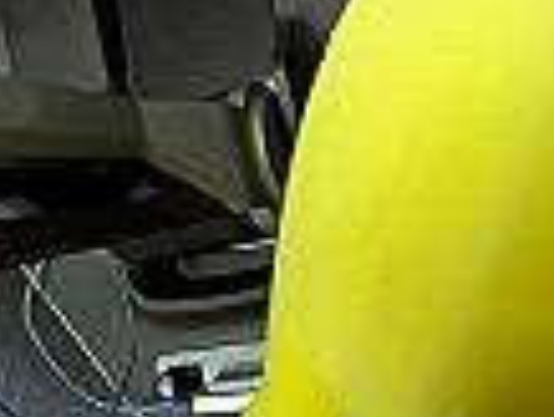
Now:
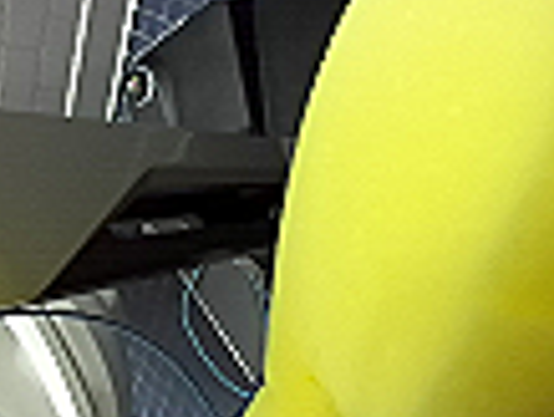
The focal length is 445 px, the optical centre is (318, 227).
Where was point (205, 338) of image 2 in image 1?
[53, 341]
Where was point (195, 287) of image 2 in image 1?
[38, 282]
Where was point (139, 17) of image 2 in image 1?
out of view
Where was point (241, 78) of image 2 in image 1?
[97, 30]
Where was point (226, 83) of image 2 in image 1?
[78, 35]
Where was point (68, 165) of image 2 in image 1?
out of view
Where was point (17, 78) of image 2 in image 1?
out of view
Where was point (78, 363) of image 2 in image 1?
out of view
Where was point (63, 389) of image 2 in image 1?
out of view
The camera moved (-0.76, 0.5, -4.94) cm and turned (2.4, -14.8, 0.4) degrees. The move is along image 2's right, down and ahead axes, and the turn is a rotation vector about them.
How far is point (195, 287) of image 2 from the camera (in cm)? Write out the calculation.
In image 1: (38, 282)
Lens distortion: small
Without the rotation = (38, 282) rotated by (-2.4, 14.8, -0.4) degrees = (178, 295)
Parallax in x = 178 - 195 = -17 px
Pixels from centre = 178 - 318 = -140 px
Depth = (focal length * move right - pixels from centre * move ahead) / parallax = (445 * (-0.76) - (-140) * (-4.94)) / (-17) = (-338.2 - 691.6) / (-17) = -1029.8 / (-17) = 60.6 cm
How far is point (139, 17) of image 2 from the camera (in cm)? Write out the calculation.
In image 1: out of view, so can't triangulate
Depth by eye ≈ 101.1 cm
